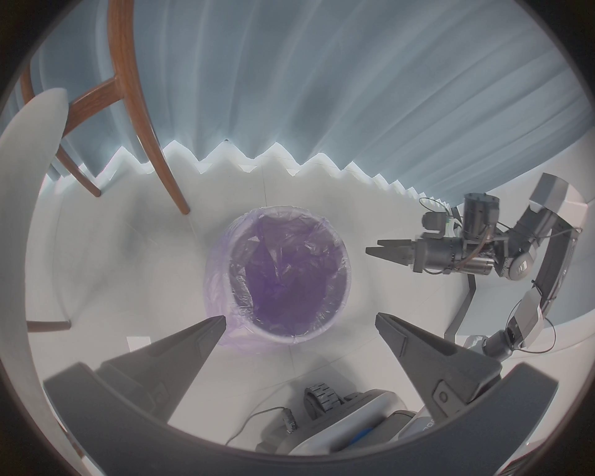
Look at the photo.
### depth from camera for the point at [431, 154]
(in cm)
approx. 62.4 cm

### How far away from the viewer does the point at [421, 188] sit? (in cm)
approx. 99.0 cm

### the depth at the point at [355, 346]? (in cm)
approx. 51.4 cm

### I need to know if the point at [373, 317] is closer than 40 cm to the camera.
no

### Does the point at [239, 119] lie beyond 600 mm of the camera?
no

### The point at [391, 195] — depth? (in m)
approx. 0.914 m

